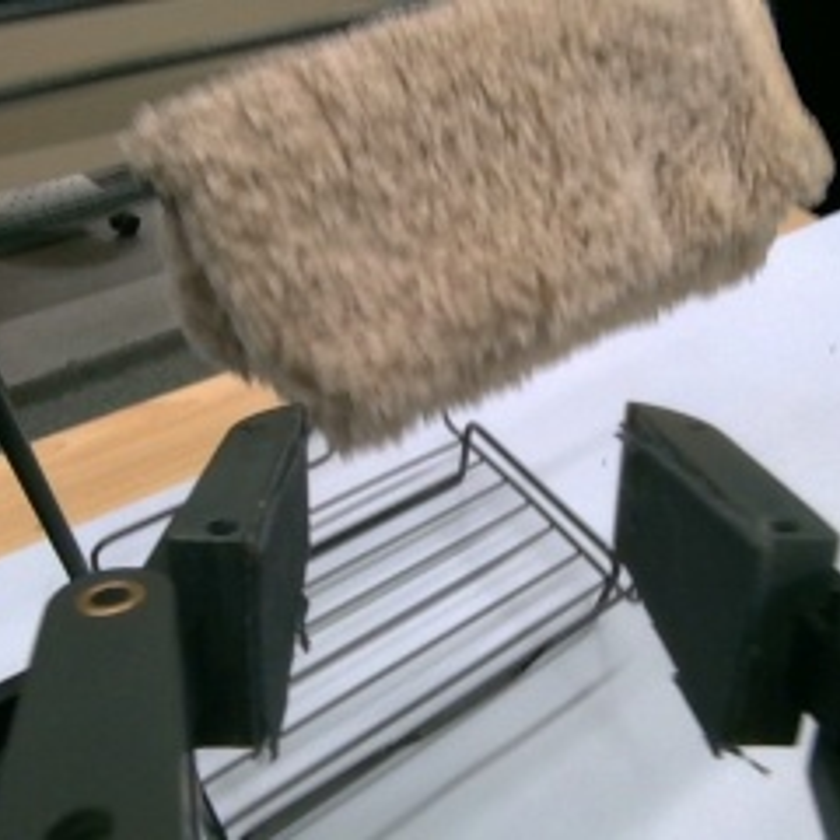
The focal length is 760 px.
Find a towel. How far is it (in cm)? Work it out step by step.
Location: (467, 194)
Edge pixels: (179, 310), (780, 52)
Size in the image = √((780 - 179)² + (310 - 52)²) = 654 px
True size ≈ 12.6 cm
Depth = focal length · true size / size in the image = 760 · 12.6 / 654 = 14.6 cm
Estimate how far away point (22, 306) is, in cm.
154.6
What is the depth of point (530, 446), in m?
0.448
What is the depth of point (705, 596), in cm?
7.9
